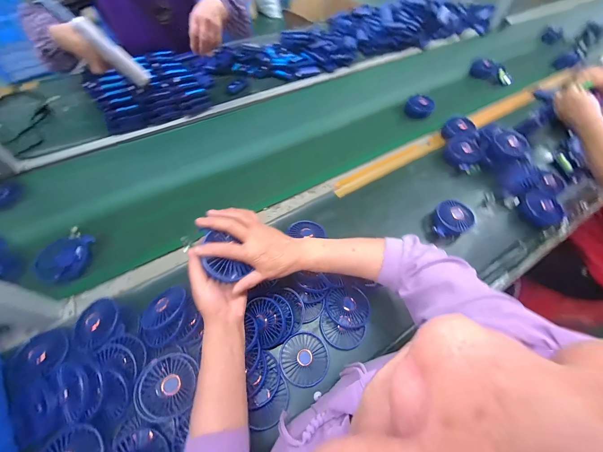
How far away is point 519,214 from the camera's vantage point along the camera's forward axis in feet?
2.112

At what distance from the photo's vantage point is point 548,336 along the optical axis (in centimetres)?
20.9

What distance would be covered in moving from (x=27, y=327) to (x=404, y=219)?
82.5cm

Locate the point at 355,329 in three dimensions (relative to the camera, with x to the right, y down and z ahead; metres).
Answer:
(0.104, 0.199, 0.493)

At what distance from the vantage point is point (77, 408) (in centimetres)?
37.9

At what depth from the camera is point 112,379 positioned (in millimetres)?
401

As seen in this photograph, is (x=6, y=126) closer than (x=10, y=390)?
No

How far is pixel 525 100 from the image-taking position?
0.930 metres

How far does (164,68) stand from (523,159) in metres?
1.106

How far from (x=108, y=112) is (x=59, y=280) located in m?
0.501

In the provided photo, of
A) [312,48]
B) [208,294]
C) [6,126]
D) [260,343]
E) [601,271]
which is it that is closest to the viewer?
[208,294]

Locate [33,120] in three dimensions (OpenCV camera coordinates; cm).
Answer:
(-71.5, -28.2, 68.4)

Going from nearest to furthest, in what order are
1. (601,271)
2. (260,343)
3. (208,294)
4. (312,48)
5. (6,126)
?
1. (208,294)
2. (260,343)
3. (6,126)
4. (601,271)
5. (312,48)

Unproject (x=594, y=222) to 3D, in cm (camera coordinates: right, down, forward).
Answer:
(78.8, -1.0, 69.1)

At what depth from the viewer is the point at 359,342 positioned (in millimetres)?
491

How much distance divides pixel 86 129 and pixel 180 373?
0.817 m

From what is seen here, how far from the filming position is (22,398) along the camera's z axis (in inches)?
15.88

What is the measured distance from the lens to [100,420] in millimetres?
383

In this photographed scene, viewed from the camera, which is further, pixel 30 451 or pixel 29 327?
pixel 29 327

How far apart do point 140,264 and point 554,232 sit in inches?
38.06

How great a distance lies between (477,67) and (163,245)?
1.211 m

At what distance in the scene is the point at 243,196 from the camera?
2.383ft

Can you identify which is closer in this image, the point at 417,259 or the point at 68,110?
the point at 417,259
